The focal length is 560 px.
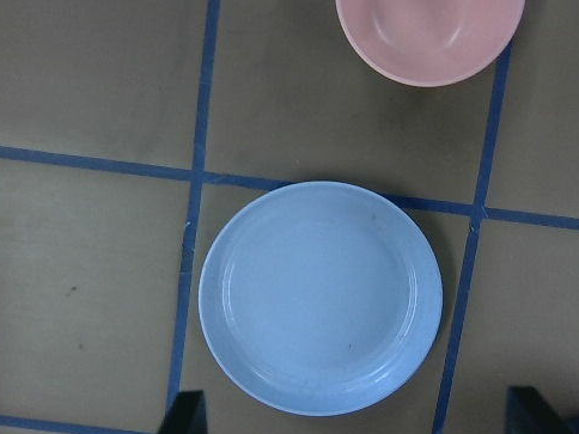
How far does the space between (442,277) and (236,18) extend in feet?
0.911

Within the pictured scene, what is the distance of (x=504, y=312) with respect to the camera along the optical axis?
48.1cm

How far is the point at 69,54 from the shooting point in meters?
0.459

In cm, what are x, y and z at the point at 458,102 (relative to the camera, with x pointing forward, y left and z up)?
(45.5, -14.0, 9.5)

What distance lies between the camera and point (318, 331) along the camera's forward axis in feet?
1.593

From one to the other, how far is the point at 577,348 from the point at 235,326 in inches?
11.88

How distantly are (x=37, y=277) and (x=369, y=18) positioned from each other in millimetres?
353

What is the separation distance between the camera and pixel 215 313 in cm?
47.8

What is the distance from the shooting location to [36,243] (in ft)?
1.589

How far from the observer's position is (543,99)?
0.452 m

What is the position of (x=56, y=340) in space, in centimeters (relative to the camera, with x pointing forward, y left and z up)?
(49.8, 20.4, -10.8)

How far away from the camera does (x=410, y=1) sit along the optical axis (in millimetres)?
434

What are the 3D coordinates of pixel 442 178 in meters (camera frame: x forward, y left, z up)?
(0.465, -0.129, 0.032)

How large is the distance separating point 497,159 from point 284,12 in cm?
21.4

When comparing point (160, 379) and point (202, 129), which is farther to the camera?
point (160, 379)

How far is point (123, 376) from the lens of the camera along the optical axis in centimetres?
50.2

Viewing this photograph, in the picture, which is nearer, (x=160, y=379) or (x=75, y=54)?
(x=75, y=54)

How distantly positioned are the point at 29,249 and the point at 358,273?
0.926 ft

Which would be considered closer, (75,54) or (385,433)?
(75,54)

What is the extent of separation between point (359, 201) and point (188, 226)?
0.147m

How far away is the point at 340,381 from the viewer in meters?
0.490
